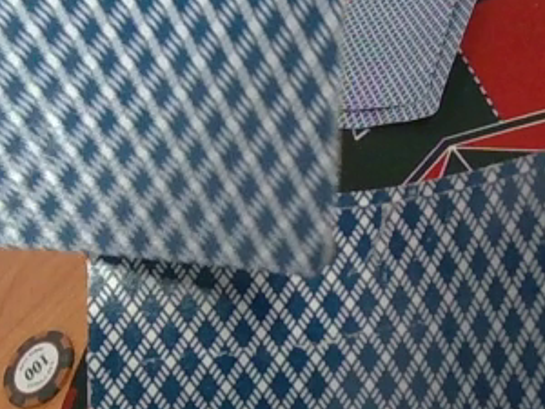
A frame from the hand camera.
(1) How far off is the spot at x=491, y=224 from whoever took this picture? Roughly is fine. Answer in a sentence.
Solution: The camera sees the spot at x=491, y=224 at a depth of 67 mm.
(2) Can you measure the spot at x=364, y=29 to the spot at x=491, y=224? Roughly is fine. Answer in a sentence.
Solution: The distance of the spot at x=364, y=29 from the spot at x=491, y=224 is about 316 mm.
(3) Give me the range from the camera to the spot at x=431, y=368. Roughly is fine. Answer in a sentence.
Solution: The spot at x=431, y=368 lies at roughly 66 mm from the camera.
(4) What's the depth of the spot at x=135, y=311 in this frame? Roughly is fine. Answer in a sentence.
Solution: The photo places the spot at x=135, y=311 at a depth of 70 mm.
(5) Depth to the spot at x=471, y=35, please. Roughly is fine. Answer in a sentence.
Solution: In camera coordinates, the spot at x=471, y=35 has a depth of 339 mm.
